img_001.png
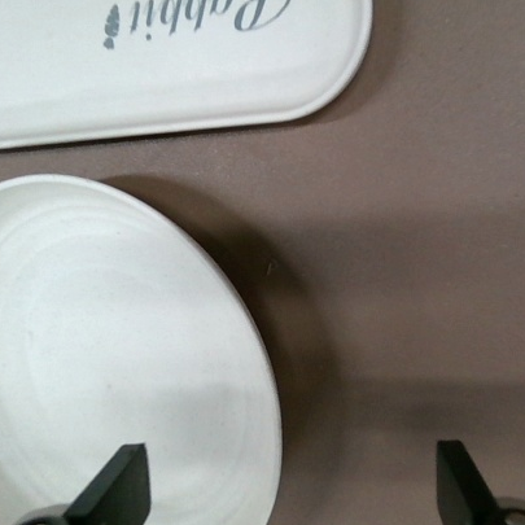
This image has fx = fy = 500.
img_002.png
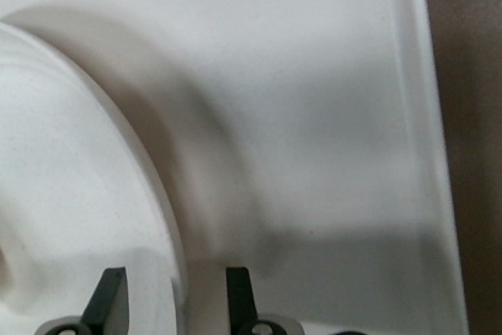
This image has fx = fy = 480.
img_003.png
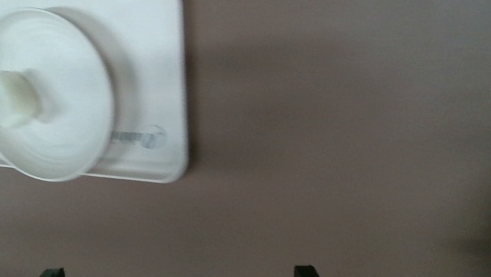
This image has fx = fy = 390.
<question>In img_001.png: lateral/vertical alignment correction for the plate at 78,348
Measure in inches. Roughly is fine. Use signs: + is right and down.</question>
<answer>(-4, +0)</answer>
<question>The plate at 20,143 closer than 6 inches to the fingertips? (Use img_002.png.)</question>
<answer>yes</answer>
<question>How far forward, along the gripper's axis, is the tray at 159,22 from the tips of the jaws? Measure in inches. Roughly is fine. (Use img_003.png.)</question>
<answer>10</answer>
